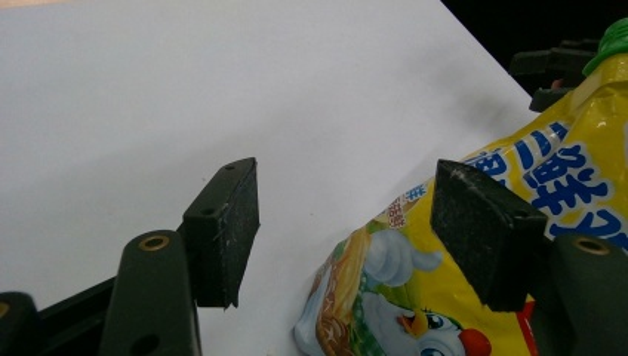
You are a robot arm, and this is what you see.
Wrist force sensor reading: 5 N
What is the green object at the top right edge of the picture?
A green ridged cap
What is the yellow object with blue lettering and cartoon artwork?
It is a plastic packet with printed packaging.
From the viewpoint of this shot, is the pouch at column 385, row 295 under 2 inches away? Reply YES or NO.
NO.
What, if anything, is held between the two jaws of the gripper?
Nothing is clamped between the jaws
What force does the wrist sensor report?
The wrist sensor reports a force of 5 N.
